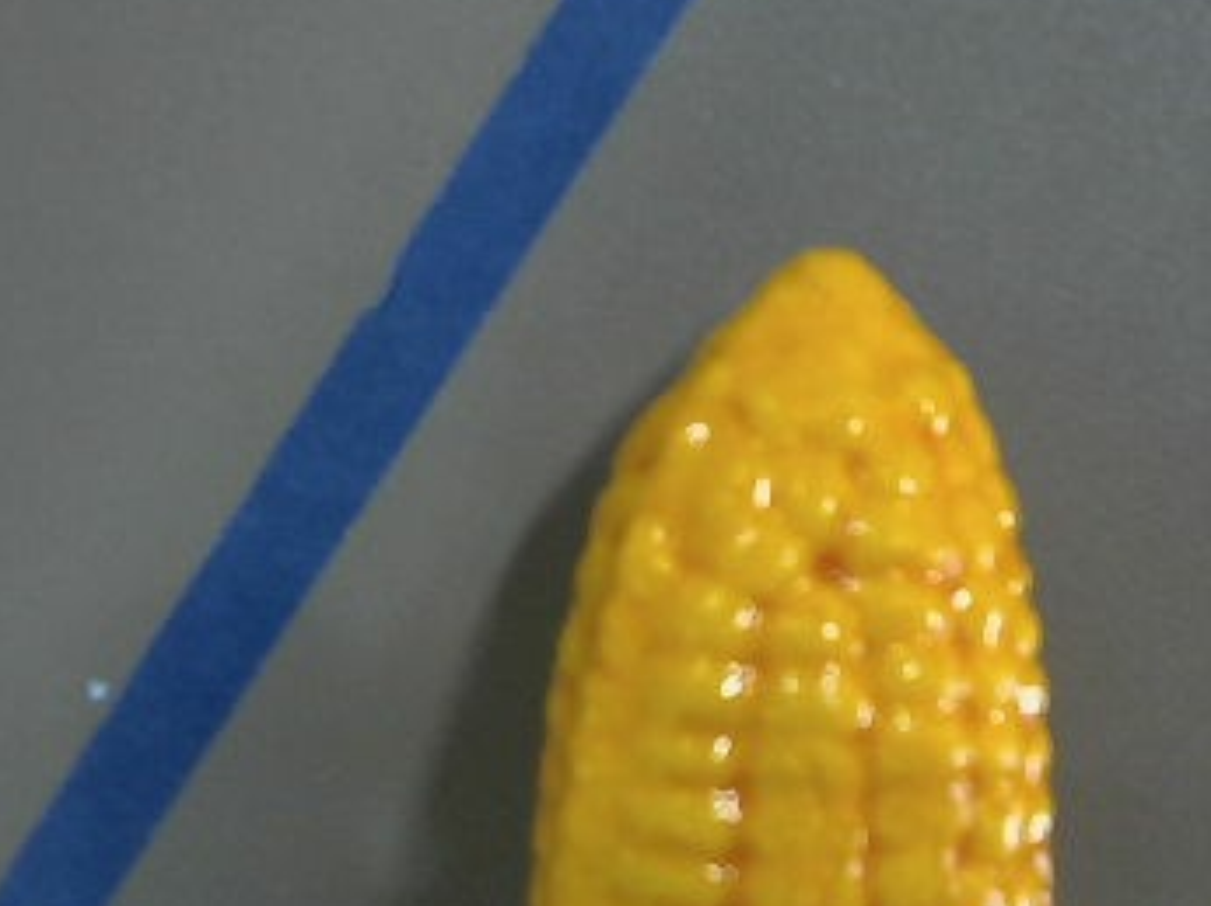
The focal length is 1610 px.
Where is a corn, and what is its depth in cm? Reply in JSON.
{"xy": [792, 865], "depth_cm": 11.7}
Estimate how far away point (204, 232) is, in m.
0.15
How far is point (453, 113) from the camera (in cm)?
14.9
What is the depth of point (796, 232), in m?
0.15
